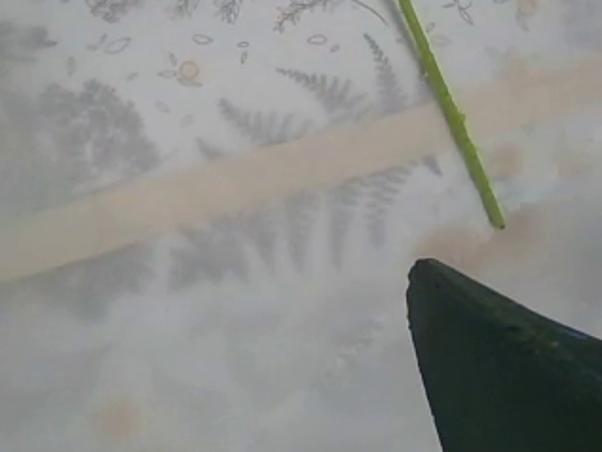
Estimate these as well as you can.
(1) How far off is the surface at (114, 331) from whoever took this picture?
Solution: 0.329 m
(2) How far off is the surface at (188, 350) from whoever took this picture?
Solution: 0.344 m
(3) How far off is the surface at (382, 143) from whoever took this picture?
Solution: 0.350 m
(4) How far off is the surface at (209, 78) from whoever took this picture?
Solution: 0.314 m
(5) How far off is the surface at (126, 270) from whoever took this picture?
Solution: 0.323 m
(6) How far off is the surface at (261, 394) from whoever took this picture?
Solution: 0.363 m
